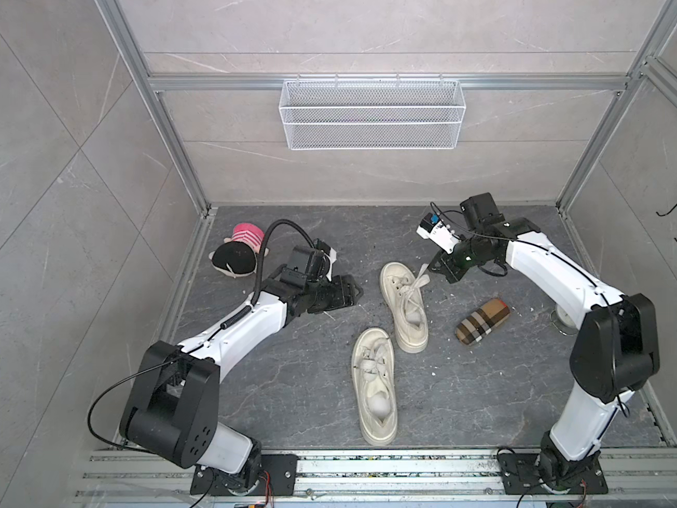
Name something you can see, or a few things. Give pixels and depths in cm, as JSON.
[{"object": "white wire mesh basket", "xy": [309, 121], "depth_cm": 95.6}]
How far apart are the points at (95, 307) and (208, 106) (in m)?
0.558
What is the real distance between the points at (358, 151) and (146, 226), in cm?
59.9
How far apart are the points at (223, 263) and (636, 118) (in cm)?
112.8
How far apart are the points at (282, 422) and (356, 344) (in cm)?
22.9
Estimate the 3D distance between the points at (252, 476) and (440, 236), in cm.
57.5
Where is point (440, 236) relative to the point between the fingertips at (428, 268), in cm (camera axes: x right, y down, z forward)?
1.2, -7.5, -8.3
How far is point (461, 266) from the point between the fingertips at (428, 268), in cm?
11.3
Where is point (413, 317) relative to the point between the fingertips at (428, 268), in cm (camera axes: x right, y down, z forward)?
-3.3, 12.3, 2.9
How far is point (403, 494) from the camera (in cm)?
73.9
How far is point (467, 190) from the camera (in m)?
1.237
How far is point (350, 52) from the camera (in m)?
0.892
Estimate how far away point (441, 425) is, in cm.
81.3
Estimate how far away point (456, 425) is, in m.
0.817
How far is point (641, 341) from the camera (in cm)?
49.2
